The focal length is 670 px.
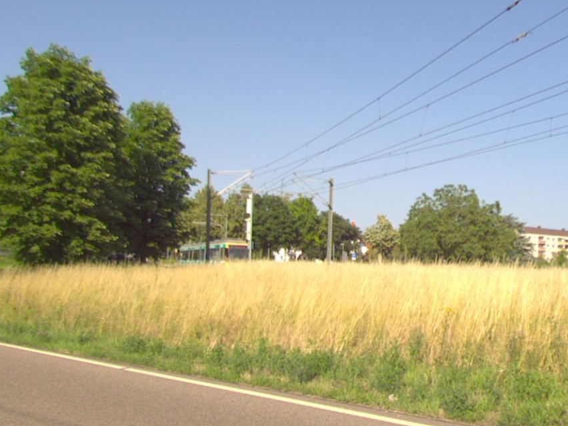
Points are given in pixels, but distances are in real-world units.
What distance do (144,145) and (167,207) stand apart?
364cm

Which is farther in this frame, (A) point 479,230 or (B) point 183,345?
(A) point 479,230

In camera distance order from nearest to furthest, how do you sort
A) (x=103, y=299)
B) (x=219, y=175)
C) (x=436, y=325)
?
(x=436, y=325), (x=103, y=299), (x=219, y=175)

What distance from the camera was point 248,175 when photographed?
45.7m

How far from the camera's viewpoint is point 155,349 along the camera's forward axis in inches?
401

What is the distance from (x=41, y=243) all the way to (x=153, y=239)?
7.80m

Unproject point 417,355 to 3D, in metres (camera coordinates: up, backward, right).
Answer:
(-1.74, -8.15, 1.68)

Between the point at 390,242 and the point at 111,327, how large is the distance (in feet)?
156

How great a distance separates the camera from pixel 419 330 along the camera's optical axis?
27.6 feet

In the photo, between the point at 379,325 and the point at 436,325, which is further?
the point at 379,325

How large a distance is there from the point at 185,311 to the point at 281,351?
378 centimetres

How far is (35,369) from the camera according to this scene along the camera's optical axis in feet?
32.1

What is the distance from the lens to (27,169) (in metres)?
32.2

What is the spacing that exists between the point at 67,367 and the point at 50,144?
22.6 metres

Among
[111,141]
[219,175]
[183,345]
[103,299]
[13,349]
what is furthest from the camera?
[219,175]

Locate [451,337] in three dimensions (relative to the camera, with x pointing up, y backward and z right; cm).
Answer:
(-153, -820, 213)

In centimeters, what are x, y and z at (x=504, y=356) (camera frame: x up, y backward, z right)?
(-165, -759, 261)

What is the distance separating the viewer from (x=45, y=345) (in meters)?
12.1

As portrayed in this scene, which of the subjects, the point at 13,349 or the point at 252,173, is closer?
the point at 13,349

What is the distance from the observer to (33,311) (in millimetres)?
16421

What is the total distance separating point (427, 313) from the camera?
920 cm

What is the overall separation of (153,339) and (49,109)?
21.2 meters

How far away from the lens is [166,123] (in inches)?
1536
